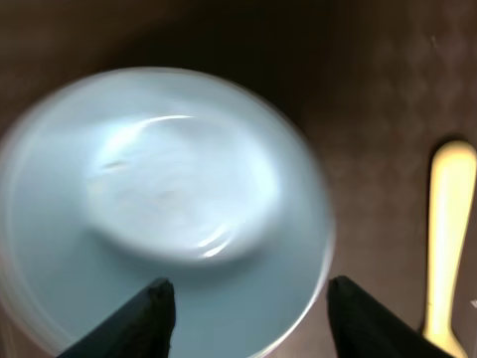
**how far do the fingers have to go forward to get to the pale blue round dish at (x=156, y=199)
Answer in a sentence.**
Only counting the approach direction, the pale blue round dish at (x=156, y=199) is forward of the fingertip plane by 0.068 meters.

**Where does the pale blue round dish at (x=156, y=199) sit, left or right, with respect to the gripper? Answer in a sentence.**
The lateral correction needed for the pale blue round dish at (x=156, y=199) is to the left.

